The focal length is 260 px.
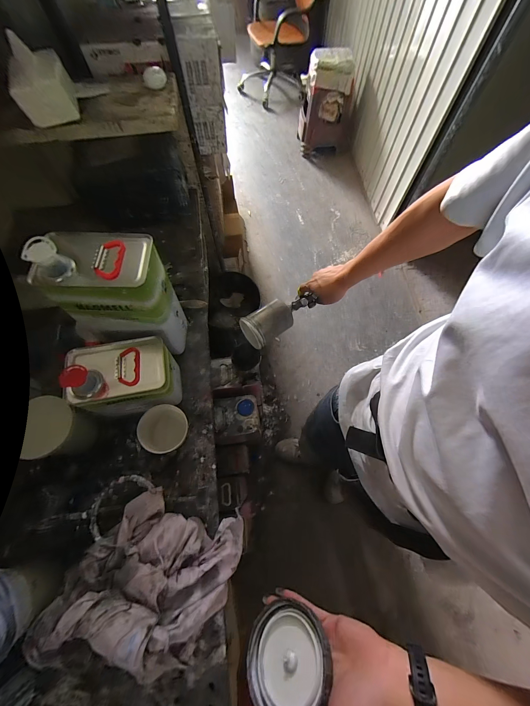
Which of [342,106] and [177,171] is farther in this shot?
[342,106]

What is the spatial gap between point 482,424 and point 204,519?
523 millimetres

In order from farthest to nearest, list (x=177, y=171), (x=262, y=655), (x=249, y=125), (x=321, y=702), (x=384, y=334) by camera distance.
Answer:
(x=249, y=125) > (x=384, y=334) > (x=177, y=171) > (x=262, y=655) > (x=321, y=702)

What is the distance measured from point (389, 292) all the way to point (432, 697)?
1.571 m

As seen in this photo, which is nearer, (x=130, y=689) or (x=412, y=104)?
(x=130, y=689)

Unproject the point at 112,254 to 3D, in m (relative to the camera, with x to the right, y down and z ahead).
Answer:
(-0.248, -0.161, 0.423)

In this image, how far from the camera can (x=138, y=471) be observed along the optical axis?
55.8 cm

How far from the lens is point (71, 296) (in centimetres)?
41.7

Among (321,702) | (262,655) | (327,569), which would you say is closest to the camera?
(321,702)

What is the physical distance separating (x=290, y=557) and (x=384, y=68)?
9.923 ft

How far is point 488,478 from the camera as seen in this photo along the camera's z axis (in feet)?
0.691

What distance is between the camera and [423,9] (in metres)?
1.504

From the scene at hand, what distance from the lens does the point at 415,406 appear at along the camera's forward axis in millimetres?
281

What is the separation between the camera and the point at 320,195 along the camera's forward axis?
192.3 centimetres

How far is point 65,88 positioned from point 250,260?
3.975 ft

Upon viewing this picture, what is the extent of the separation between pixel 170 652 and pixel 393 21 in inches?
124.95

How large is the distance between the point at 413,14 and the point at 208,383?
2.539 metres

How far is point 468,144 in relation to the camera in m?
1.273

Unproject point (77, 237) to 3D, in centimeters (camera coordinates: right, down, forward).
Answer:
(-31.2, -19.3, 43.2)

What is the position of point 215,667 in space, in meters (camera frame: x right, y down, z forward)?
(-0.085, 0.540, 0.445)

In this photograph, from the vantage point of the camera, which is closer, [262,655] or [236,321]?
[262,655]

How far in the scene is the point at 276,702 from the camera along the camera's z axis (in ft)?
0.924

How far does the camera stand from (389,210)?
68.57 inches
